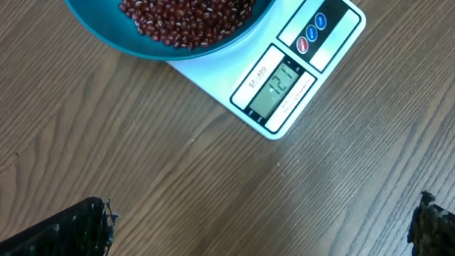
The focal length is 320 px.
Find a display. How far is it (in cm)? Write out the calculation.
Pixel: (273, 93)
Endpoints: (257, 113), (291, 68)
Apparent size = √((291 - 257)² + (113 - 68)²) = 56 px
Actual size ≈ 5.2 cm
Depth = focal length × actual size / apparent size = 320 × 5.2 / 56 = 29.7 cm
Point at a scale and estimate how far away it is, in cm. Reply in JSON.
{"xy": [264, 76], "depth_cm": 29.8}
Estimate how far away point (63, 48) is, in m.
0.317
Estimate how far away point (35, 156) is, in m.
0.313
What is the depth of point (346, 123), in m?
0.317
